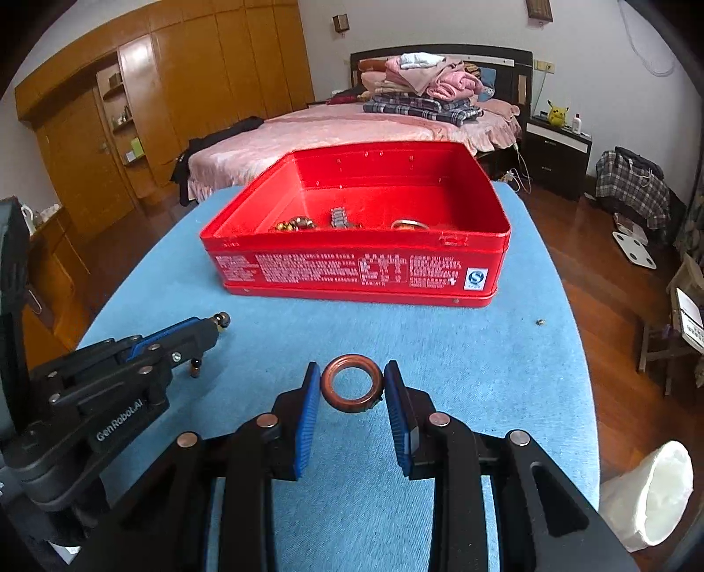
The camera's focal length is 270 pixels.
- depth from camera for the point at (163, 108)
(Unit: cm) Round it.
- 177 cm.
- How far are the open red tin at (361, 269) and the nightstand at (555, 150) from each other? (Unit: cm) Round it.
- 189 cm.
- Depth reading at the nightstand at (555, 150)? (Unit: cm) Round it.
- 117 cm.
